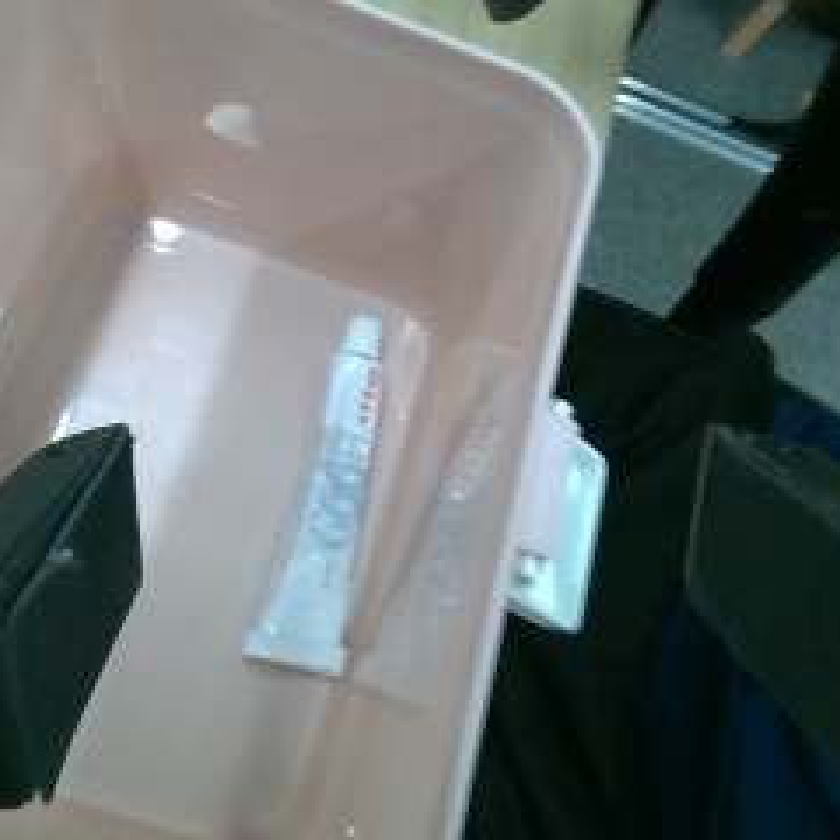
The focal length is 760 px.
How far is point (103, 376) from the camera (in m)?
0.278
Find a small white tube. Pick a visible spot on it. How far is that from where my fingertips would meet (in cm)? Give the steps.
Where the fingertips would meet: pixel (404, 470), depth ≈ 11.4 cm
Small white tube: pixel (334, 505), depth ≈ 26.4 cm
Forward = object depth - fingertip depth = 26.4 - 11.4 = 15.0 cm
Right of the fingertips ≈ -1.2 cm
Down from the fingertips ≈ 2.2 cm
Distance = √(forward² + right² + down²) = √(15.0² + (-1.2)² + 2.2²) = 15.2 cm
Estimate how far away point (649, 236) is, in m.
1.195
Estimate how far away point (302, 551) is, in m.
0.259
